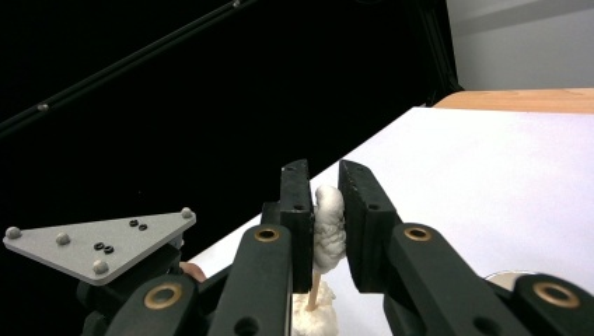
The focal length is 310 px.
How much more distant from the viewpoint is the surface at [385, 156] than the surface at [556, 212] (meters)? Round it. 0.22 meters
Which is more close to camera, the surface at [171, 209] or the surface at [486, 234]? the surface at [486, 234]
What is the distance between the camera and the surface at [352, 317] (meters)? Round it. 0.26 meters
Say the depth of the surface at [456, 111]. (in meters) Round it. 0.49 meters
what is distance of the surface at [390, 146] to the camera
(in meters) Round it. 0.50 meters
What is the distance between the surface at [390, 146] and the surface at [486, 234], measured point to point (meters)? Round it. 0.25 meters
